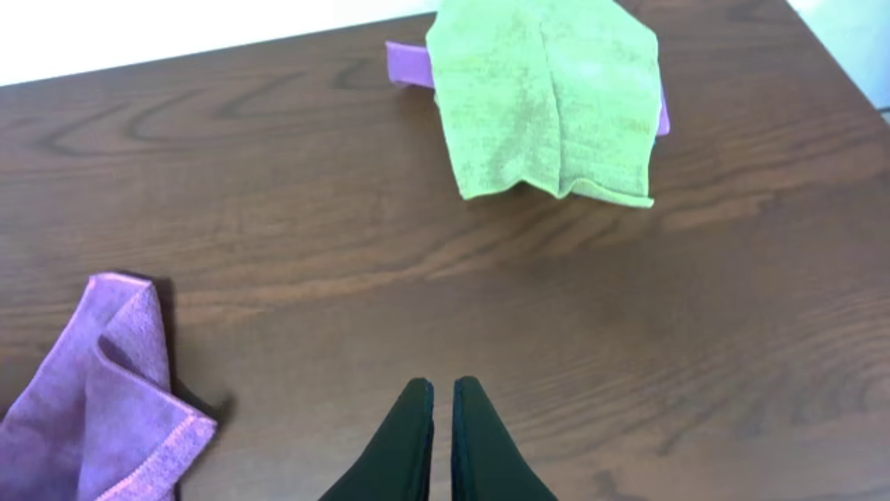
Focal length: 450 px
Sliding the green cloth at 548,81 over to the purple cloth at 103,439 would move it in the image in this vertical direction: down.
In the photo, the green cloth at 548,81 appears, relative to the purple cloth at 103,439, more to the right.
